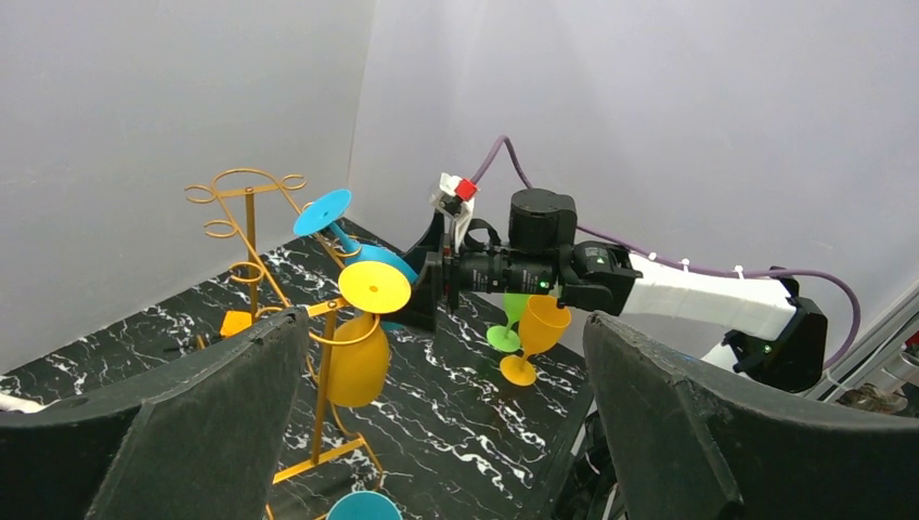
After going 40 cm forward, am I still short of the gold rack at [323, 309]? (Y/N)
N
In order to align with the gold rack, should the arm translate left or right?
I'd say left.
